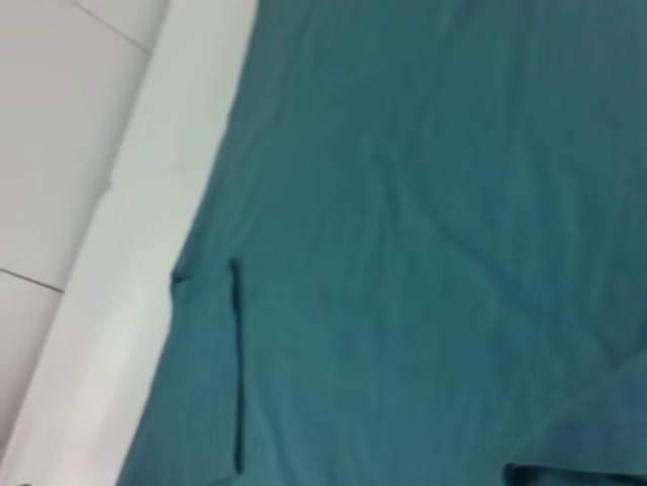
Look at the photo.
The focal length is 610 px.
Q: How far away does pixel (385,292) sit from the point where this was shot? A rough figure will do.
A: Around 410 mm
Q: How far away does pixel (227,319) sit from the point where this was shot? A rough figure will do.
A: Around 525 mm
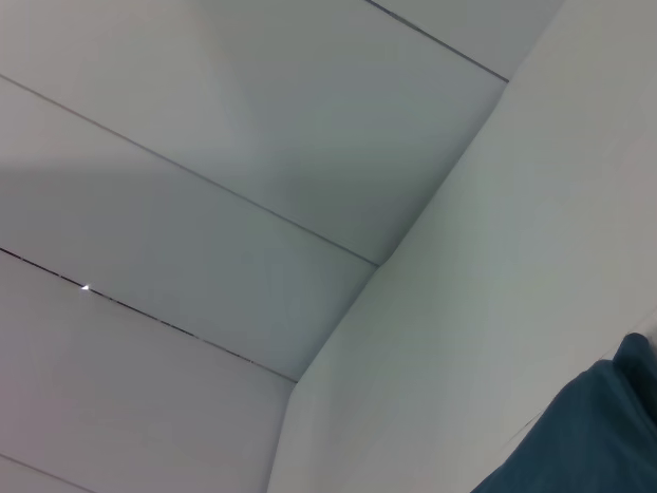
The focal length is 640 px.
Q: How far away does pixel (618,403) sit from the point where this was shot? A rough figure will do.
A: Around 398 mm
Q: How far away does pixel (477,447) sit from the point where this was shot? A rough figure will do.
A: Around 558 mm
